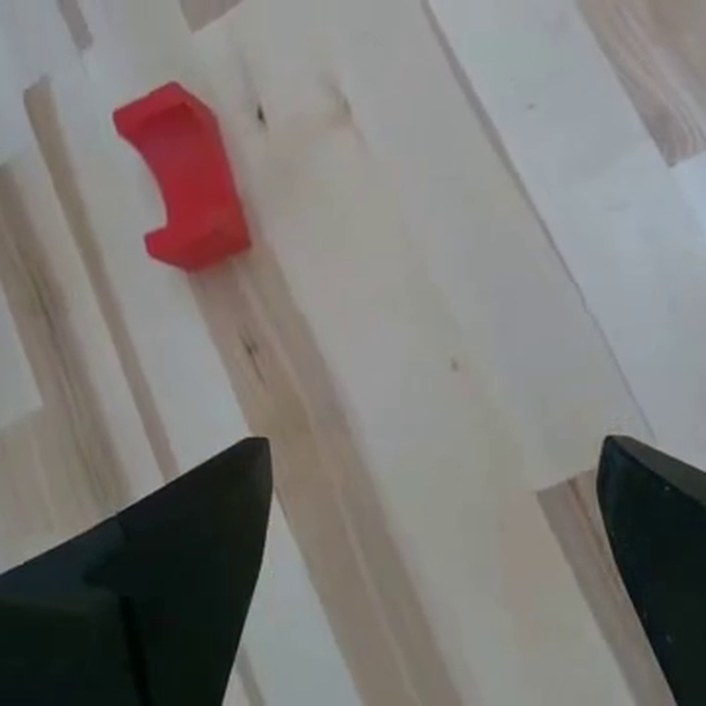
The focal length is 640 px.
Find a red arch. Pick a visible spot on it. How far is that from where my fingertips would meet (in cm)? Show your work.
Where the fingertips would meet: pixel (438, 467), depth ≈ 10.9 cm
Red arch: pixel (183, 175), depth ≈ 24.6 cm
Ahead = object depth - fingertip depth = 24.6 - 10.9 = 13.7 cm
Right of the fingertips ≈ -8.6 cm
Down from the fingertips ≈ -9.0 cm
Distance = √(ahead² + right² + down²) = √(13.7² + (-8.6)² + (-9.0)²) = 18.5 cm
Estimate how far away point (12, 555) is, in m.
0.278
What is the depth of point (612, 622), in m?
0.209
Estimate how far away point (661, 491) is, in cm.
8.4
